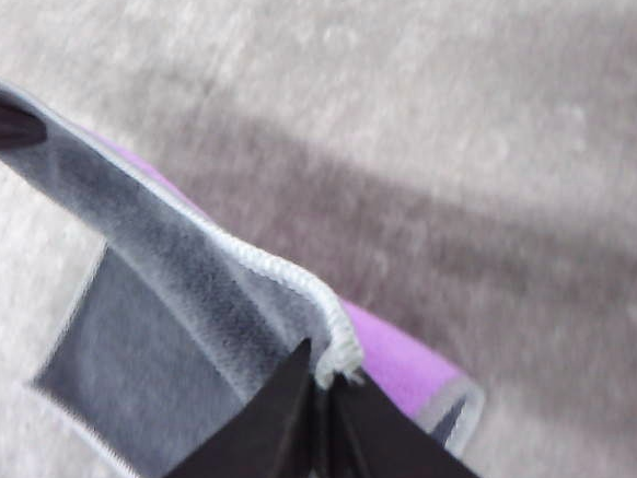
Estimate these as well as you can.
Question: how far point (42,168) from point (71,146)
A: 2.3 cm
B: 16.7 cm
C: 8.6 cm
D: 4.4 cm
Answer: A: 2.3 cm

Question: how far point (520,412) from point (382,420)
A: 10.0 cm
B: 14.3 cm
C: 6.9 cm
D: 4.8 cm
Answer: A: 10.0 cm

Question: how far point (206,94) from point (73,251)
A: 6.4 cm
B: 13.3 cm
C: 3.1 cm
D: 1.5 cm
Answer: B: 13.3 cm

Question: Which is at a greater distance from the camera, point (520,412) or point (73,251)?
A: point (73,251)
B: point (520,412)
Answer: A: point (73,251)

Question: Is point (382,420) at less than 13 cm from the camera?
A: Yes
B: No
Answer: A: Yes

